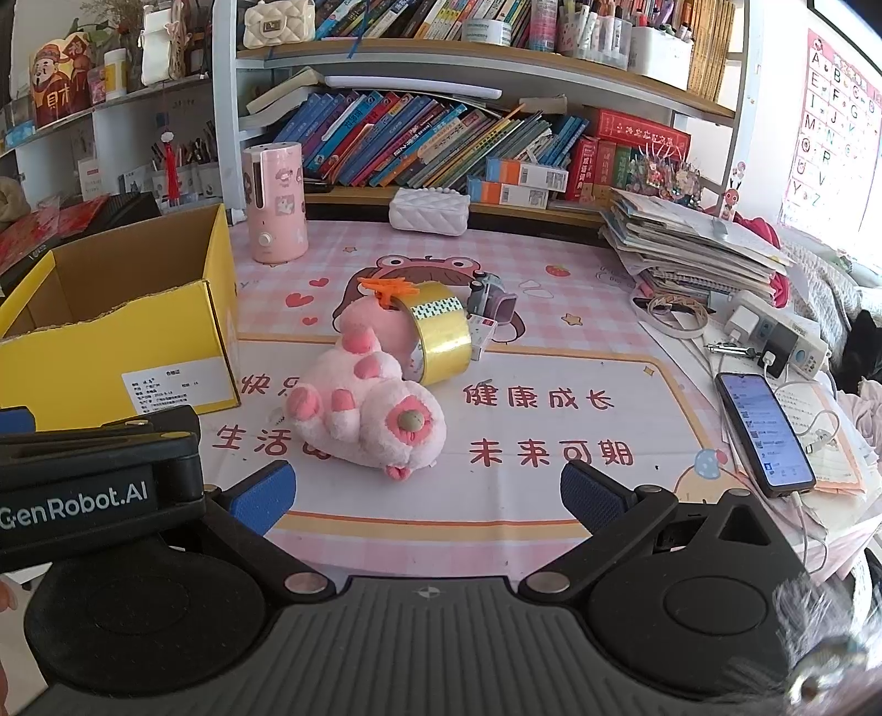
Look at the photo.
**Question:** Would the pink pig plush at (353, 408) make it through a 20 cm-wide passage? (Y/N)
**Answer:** Y.

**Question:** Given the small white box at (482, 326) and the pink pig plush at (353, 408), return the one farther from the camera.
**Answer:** the small white box

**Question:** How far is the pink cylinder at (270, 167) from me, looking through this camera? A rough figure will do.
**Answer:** It's roughly 45 cm from the lens.

